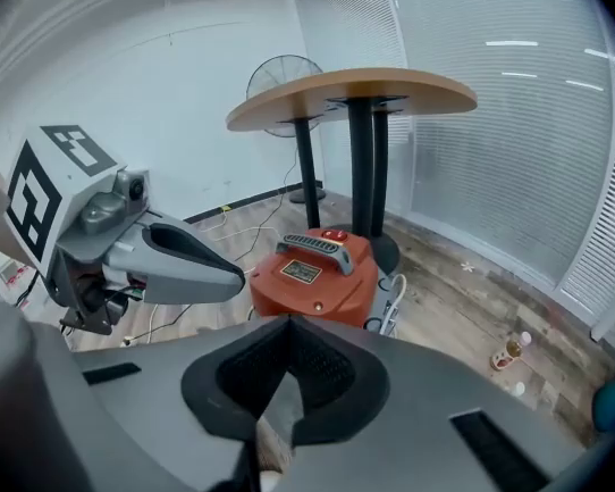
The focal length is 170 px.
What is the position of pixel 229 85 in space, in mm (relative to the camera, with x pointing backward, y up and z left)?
(-1204, 1629, 764)

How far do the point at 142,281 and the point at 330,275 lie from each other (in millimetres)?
241

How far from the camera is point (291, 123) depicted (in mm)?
743

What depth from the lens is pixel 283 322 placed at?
107 millimetres

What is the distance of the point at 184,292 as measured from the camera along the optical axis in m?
0.097

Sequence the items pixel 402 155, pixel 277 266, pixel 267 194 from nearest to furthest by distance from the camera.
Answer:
pixel 277 266 → pixel 402 155 → pixel 267 194

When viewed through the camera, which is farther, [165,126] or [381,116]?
[165,126]

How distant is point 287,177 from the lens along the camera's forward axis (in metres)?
2.087

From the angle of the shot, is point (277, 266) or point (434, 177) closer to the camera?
point (277, 266)

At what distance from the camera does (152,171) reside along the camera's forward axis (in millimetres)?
1251

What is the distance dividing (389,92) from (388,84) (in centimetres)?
7.8

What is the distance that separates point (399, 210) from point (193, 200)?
2064 millimetres

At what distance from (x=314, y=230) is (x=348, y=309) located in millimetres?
222

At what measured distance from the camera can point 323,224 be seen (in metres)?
1.322

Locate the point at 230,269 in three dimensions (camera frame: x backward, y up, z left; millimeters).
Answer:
(-131, -20, 62)

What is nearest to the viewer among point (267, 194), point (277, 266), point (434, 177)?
point (277, 266)

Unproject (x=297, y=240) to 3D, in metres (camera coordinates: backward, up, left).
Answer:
(-0.296, 0.010, 0.017)

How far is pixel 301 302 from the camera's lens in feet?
0.756

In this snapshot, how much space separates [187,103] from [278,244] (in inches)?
76.81

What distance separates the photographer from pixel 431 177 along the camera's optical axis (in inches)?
36.77

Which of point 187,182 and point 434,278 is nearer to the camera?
point 434,278

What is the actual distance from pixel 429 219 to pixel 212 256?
53.04 inches

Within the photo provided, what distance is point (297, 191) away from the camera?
2004 millimetres
